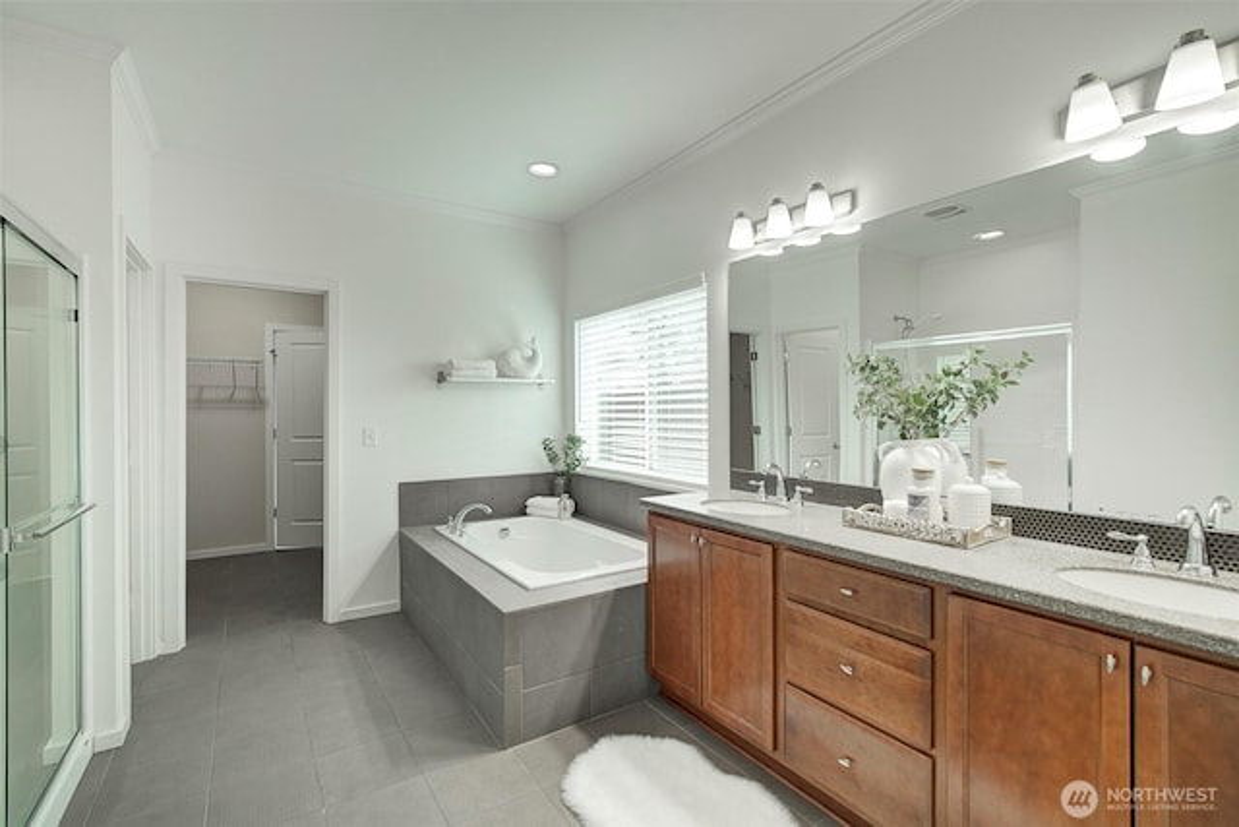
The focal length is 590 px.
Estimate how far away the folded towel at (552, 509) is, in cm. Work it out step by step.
Edge pixels: (524, 505), (574, 509)
Real span ≈ 33.7 cm
Span in pixels = √((574 − 524)² + (509 − 505)²) = 50 px
Distance from the camera = focal length × real span ÷ span in pixels = 590 × 33.7 ÷ 50 = 397.7 cm
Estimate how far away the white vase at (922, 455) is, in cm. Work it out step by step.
Edge pixels: (877, 470), (968, 469)
Real span ≈ 30.6 cm
Span in pixels = √((968 − 877)² + (470 − 469)²) = 91 px
Distance from the camera = focal length × real span ÷ span in pixels = 590 × 30.6 ÷ 91 = 198.4 cm
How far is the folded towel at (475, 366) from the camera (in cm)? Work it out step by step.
Edge pixels: (448, 367), (497, 367)
Real span ≈ 31.8 cm
Span in pixels = 497 − 448 = 49 px
Distance from the camera = focal length × real span ÷ span in pixels = 590 × 31.8 ÷ 49 = 382.9 cm
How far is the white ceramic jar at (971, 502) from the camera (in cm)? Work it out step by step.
Edge pixels: (969, 480), (969, 529)
Real span ≈ 14.5 cm
Span in pixels = 529 − 480 = 49 px
Distance from the camera = focal length × real span ÷ span in pixels = 590 × 14.5 ÷ 49 = 174.6 cm
